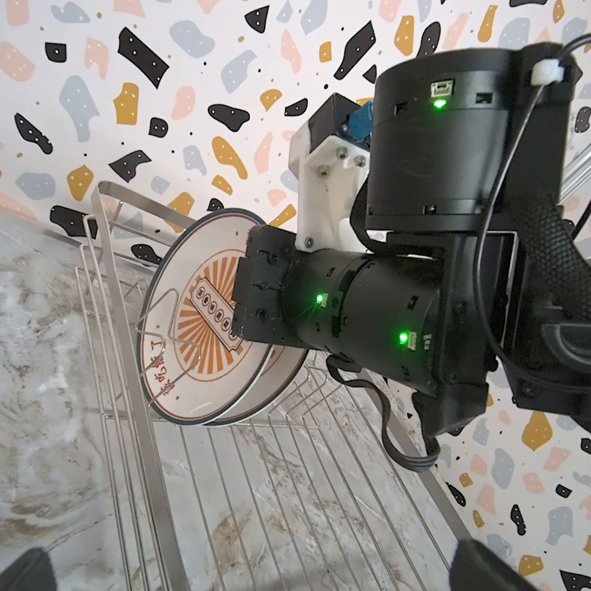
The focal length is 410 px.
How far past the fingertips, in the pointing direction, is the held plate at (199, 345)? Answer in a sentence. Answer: Along the tool axis, the held plate at (199, 345) sits beyond the tool tip by 24.5 cm.
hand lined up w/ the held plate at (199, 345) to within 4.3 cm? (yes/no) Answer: No.
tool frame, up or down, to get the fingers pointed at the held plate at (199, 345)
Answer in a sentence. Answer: In the gripper's frame, the vertical direction toward the held plate at (199, 345) is down.
